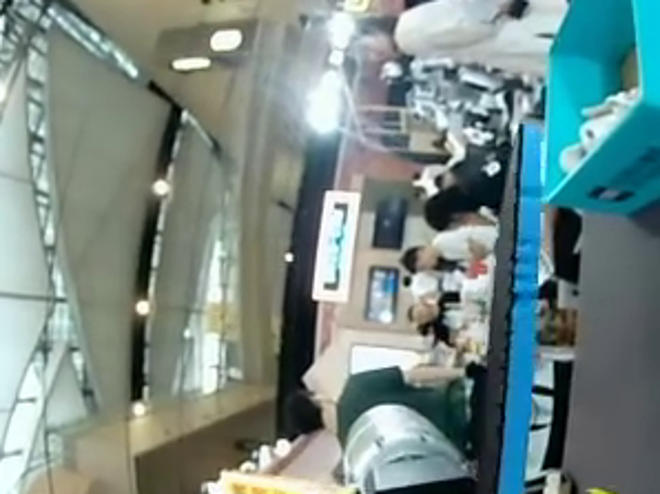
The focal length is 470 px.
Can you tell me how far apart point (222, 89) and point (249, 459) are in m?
5.18

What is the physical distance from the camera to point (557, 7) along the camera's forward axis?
168.8 centimetres

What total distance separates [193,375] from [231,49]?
4.37 metres

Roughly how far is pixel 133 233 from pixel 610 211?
5868 millimetres

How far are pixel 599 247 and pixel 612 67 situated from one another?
1.119ft

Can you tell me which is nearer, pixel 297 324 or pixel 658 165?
pixel 658 165

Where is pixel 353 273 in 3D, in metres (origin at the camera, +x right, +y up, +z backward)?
(0.299, -0.339, -5.986)

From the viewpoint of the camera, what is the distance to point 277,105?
6.04 meters

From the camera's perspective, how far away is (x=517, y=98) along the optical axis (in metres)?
3.90

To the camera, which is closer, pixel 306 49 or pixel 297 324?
pixel 306 49

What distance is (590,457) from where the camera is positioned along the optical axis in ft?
2.13

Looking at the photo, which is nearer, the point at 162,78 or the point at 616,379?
the point at 616,379

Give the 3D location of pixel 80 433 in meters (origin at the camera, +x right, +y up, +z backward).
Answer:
(-2.951, -1.830, -4.425)

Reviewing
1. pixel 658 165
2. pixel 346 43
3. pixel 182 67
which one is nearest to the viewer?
pixel 658 165

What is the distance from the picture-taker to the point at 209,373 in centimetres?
639.3

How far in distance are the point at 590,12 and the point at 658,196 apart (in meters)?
0.30

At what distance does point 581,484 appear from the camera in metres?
0.67

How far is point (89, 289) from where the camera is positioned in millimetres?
4898

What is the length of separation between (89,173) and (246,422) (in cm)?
410.2

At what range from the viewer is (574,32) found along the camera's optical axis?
2.051 ft

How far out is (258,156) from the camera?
6225 millimetres

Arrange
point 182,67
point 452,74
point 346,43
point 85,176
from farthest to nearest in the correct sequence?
1. point 182,67
2. point 346,43
3. point 85,176
4. point 452,74

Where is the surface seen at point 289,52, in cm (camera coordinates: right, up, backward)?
(-67.0, 251.9, -574.2)
